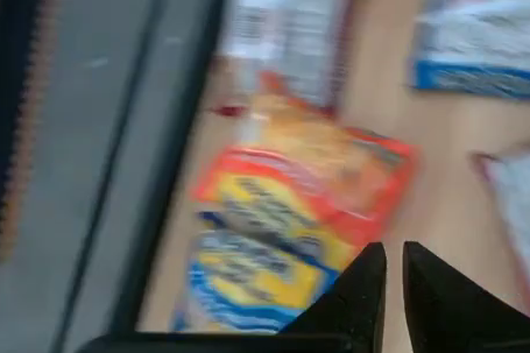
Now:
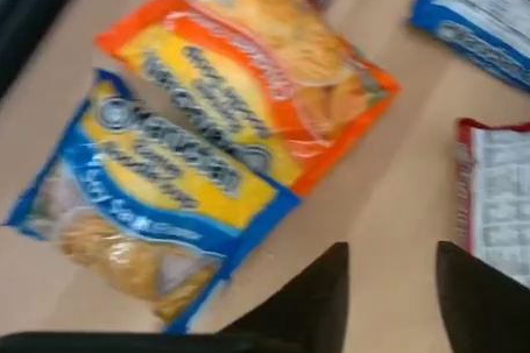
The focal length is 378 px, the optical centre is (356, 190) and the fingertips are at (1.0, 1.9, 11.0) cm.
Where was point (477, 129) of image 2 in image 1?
[493, 163]
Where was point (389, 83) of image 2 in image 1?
[403, 149]
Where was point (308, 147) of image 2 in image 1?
[349, 224]
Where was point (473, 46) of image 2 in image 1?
[473, 82]
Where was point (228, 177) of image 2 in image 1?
[286, 269]
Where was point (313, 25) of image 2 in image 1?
[324, 127]
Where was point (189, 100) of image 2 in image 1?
[252, 216]
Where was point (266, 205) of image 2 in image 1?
[315, 285]
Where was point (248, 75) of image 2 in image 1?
[285, 184]
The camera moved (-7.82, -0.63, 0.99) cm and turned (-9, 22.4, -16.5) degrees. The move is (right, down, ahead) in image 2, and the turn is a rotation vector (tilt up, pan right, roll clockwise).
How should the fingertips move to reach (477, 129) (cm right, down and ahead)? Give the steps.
In image 1: (493, 163)
Lens distortion: small
Without the rotation = (493, 163) rotated by (9, -22.4, 16.5) degrees = (353, 124)
Disparity in x = 353 - 477 = -124 px
Pixels from centre = 353 - 356 = -3 px
Depth = (focal length * move right - pixels from centre * move ahead) / disparity = (378 * (-7.82) - (-3) * 0.99) / (-124) = (-2955.96 - (-2.97)) / (-124) = -2952.99 / (-124) = 23.8 cm
Right of the camera = (x - centre x) * depth / focal length = (477 - 356) * 23.8 / 378 = 7.6 cm
Down from the camera = (y - centre y) * depth / focal length = (129 - 190) * 23.8 / 378 = -3.8 cm
Offset = (right, down, depth) - fingertips = (7.6, -3.8, 23.8) - (1.0, 1.9, 11.0) = (6.6, -5.7, 12.8) cm
Between the fingers? no
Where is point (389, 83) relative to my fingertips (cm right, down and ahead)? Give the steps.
In image 1: (403, 149)
Lens distortion: small
Without the rotation = (403, 149) rotated by (9, -22.4, 16.5) degrees = (273, 80)
Disparity in x = 273 - 389 = -116 px
Pixels from centre = 273 - 356 = -83 px
Depth = (focal length * move right - pixels from centre * move ahead) / disparity = (378 * (-7.82) - (-83) * 0.99) / (-116) = (-2955.96 - (-82.17)) / (-116) = -2873.79 / (-116) = 24.8 cm
Right of the camera = (x - centre x) * depth / focal length = (389 - 356) * 24.8 / 378 = 2.2 cm
Down from the camera = (y - centre y) * depth / focal length = (83 - 190) * 24.8 / 378 = -7.0 cm
Offset = (right, down, depth) - fingertips = (2.2, -7.0, 24.8) - (1.0, 1.9, 11.0) = (1.2, -8.9, 13.8) cm
Between the fingers? no
